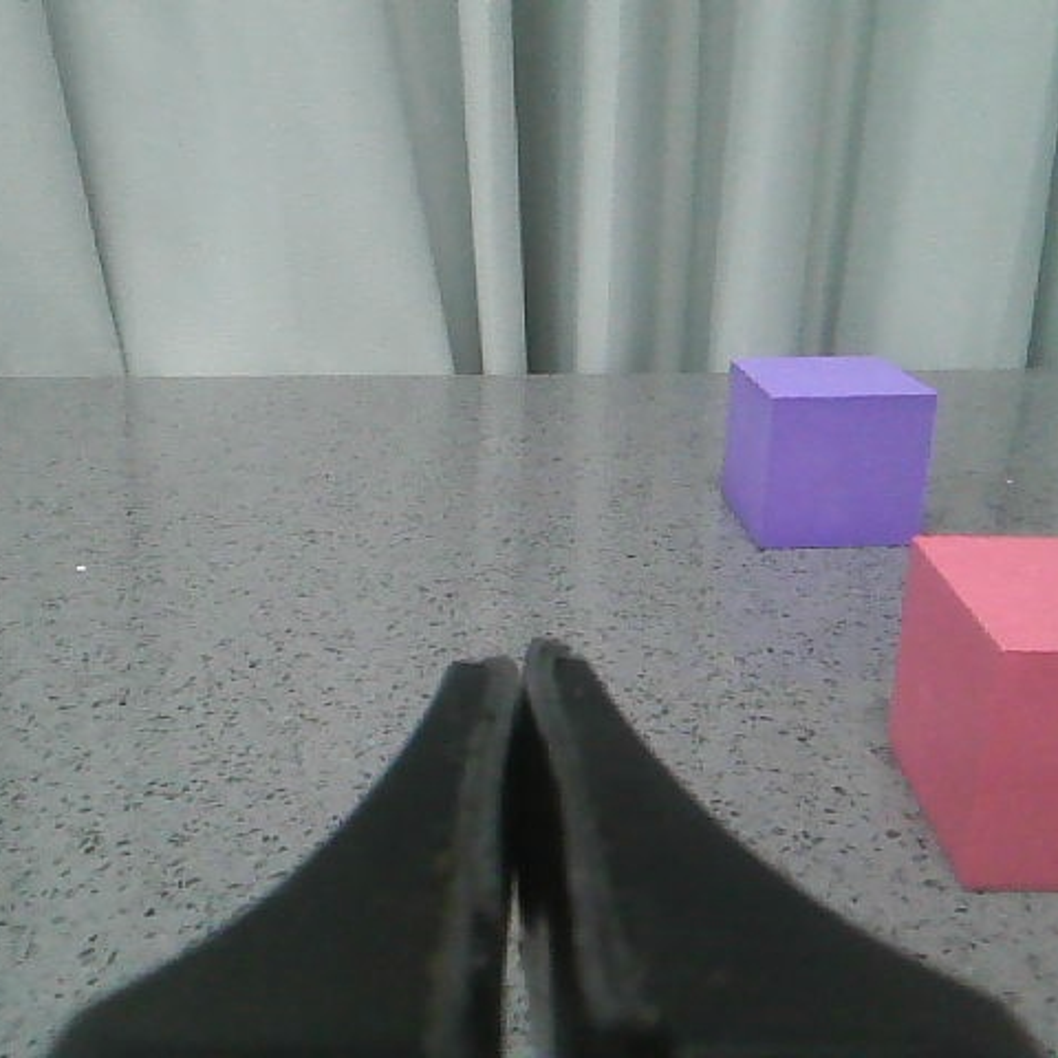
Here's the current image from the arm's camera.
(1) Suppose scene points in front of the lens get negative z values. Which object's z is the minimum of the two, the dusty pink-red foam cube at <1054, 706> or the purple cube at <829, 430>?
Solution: The purple cube.
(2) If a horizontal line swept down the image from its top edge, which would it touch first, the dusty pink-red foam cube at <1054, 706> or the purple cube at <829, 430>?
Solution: The purple cube.
